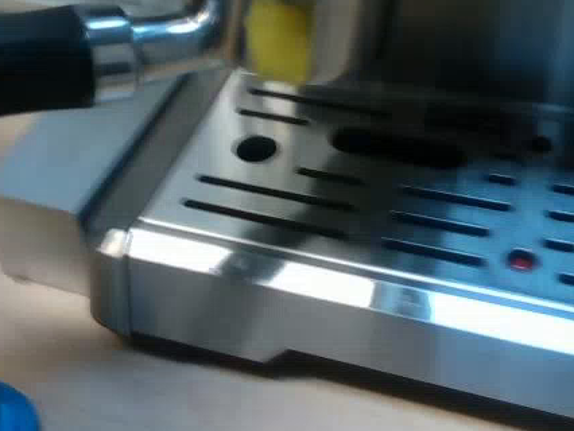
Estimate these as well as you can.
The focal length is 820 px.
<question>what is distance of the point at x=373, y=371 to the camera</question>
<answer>32.8 cm</answer>
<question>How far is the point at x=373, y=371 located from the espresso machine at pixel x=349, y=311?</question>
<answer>4.9 cm</answer>
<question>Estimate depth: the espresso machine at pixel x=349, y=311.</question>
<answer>28.9 cm</answer>
